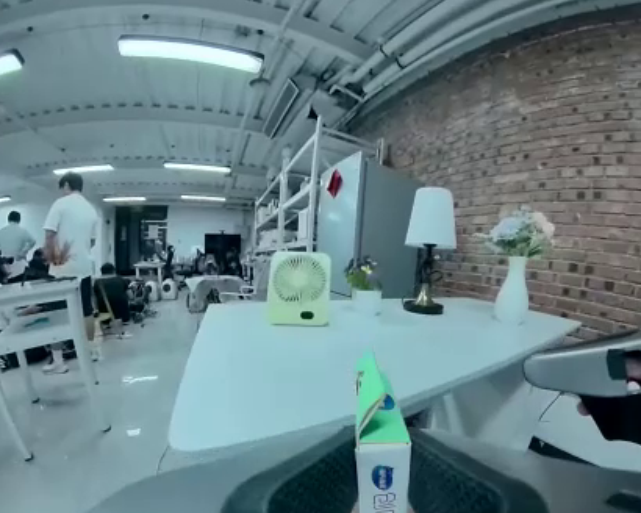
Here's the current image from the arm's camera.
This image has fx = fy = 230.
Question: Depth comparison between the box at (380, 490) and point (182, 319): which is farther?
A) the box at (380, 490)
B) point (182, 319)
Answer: B

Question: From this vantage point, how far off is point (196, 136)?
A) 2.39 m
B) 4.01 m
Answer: B

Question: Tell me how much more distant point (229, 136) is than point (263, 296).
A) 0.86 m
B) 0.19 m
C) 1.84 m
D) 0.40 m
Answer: C

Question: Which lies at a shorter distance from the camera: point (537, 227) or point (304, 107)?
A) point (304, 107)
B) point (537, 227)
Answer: B

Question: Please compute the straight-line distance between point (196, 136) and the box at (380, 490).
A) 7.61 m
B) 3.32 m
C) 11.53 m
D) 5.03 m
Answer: D

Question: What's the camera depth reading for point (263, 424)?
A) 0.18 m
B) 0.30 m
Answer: A

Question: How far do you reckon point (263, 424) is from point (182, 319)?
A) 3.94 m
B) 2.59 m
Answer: A

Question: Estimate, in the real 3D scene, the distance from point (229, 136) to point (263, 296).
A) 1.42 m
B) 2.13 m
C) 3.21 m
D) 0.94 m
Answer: C

